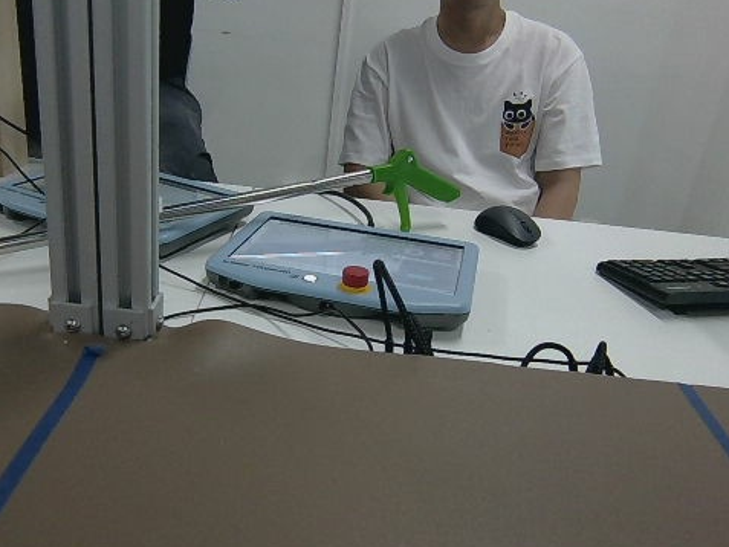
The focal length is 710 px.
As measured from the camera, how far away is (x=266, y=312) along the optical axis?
2.471 feet

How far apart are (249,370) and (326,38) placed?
1.985 metres

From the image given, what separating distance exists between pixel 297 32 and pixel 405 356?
6.397ft

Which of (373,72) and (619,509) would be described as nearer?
(619,509)

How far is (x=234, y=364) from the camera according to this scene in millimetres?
453

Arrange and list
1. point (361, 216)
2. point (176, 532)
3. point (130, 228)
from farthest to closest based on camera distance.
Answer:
point (361, 216) → point (130, 228) → point (176, 532)

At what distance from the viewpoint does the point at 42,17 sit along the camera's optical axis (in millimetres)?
382

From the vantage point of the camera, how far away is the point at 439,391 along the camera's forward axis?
0.456m

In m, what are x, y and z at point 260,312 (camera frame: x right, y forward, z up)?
(-0.112, 0.752, -0.042)

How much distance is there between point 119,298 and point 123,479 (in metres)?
0.139

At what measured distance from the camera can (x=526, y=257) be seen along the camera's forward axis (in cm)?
100.8

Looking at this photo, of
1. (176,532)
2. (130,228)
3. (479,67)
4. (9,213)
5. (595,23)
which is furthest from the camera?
(595,23)

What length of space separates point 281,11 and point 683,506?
6.925 ft

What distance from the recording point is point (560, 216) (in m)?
1.453

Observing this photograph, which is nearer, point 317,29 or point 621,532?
point 621,532

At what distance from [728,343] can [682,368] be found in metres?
0.109

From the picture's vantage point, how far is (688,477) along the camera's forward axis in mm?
405

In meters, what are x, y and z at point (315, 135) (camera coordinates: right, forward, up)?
(-0.165, 2.380, 0.464)

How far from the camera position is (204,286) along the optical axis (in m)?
0.784

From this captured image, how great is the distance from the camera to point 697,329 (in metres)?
0.853

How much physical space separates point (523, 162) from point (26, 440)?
1253mm

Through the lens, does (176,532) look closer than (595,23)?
Yes

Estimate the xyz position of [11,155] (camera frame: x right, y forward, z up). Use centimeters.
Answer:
(-54.4, 107.5, 18.3)
